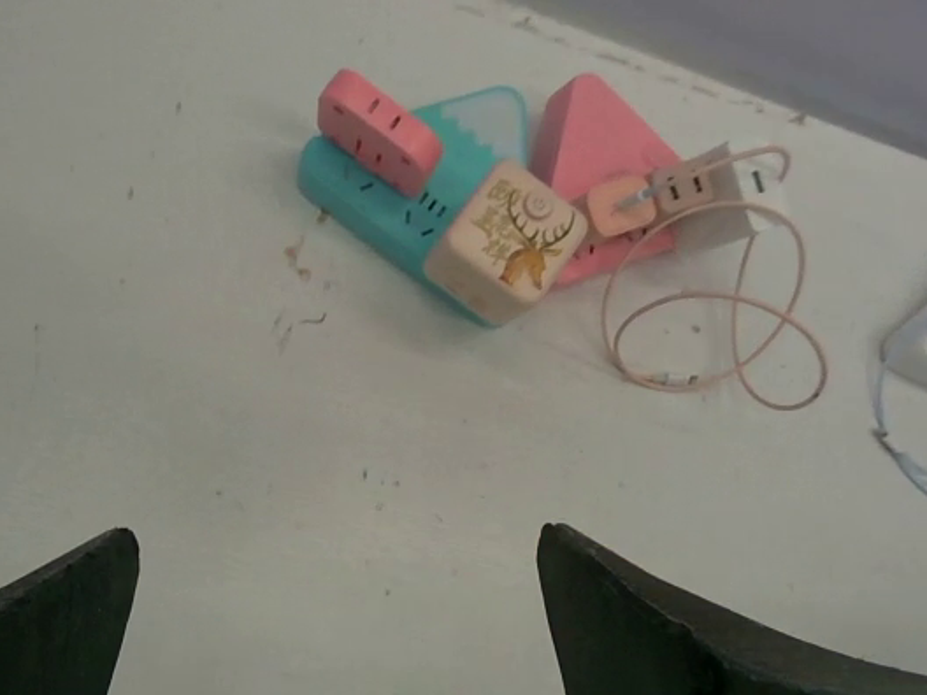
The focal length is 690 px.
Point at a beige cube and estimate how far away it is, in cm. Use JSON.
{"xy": [503, 251], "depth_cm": 32.1}
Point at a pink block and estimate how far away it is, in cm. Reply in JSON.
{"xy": [390, 141], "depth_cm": 32.2}
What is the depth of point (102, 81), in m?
0.38
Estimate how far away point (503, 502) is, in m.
0.39
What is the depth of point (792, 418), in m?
0.46
